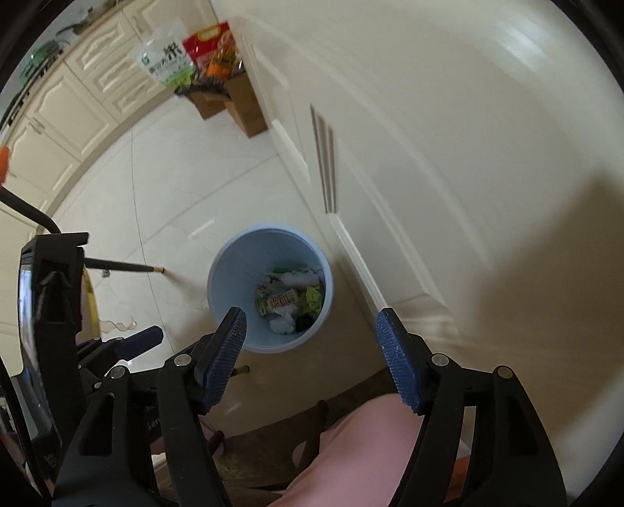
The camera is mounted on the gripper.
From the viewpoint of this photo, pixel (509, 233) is 76 millimeters away.
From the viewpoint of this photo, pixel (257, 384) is 631 millimeters away.
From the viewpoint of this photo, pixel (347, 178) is 275 millimeters away.
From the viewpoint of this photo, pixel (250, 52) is 336 millimeters away.
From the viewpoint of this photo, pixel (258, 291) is 636 millimeters away.
